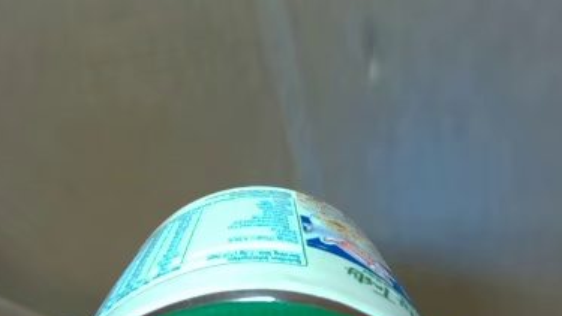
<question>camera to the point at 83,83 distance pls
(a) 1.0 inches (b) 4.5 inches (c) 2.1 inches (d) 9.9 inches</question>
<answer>d</answer>
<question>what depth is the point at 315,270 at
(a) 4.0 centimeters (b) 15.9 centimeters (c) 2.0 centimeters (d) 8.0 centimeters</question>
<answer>d</answer>
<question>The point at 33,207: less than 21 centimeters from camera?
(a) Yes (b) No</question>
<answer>b</answer>
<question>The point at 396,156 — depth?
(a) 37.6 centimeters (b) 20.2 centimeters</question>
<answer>b</answer>
